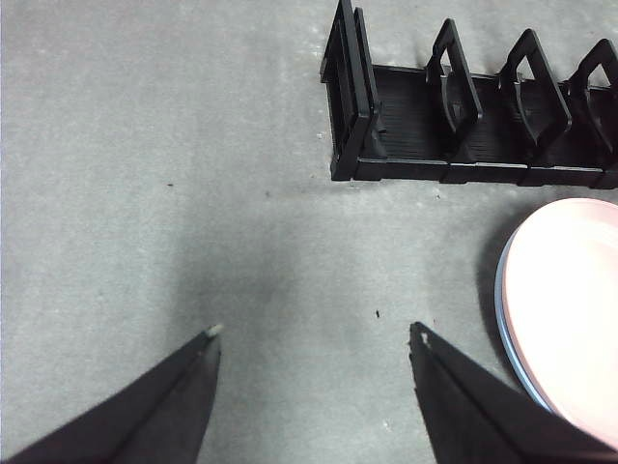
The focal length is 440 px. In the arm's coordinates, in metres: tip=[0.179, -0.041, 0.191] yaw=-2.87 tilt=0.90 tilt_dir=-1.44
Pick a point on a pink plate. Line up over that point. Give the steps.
Pink plate: at (561, 268)
Going straight down, the gripper lands at: (268, 423)
Gap right in the picture ≈ 0.235 m
Gap up in the picture ≈ 0.120 m
Picture right, in the arm's axes = (cos(yaw), sin(yaw)) = (cos(-2.87), sin(-2.87)) = (-0.963, -0.268)
Picture up, in the arm's axes = (-sin(yaw), cos(yaw)) = (0.268, -0.963)
Move = gap right · picture right + gap up · picture up = 0.235 · (-0.963, -0.268) + 0.120 · (0.268, -0.963) = (-0.194, -0.179) m
New position = tip + move = (0.179, -0.041) + (-0.194, -0.179) = (-0.015, -0.220) m
Length of the move = √((-0.194)² + (-0.179)²) = 0.264 m
Lined up to begin with (within 0.02 m)? 0.264 ≥ 0.02, so no
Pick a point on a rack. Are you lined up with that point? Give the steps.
Rack: at (442, 123)
Going straight down, the gripper lands at: (268, 423)
Gap right in the picture ≈ 0.139 m
Gap up in the picture ≈ 0.244 m
Picture right, in the arm's axes = (cos(yaw), sin(yaw)) = (cos(-2.87), sin(-2.87)) = (-0.963, -0.268)
Picture up, in the arm's axes = (-sin(yaw), cos(yaw)) = (0.268, -0.963)
Move = gap right · picture right + gap up · picture up = 0.139 · (-0.963, -0.268) + 0.244 · (0.268, -0.963) = (-0.068, -0.272) m
New position = tip + move = (0.179, -0.041) + (-0.068, -0.272) = (0.111, -0.313) m
Length of the move = √((-0.068)² + (-0.272)²) = 0.280 m
Lined up (within 0.02 m)? 0.280 ≥ 0.02, so no
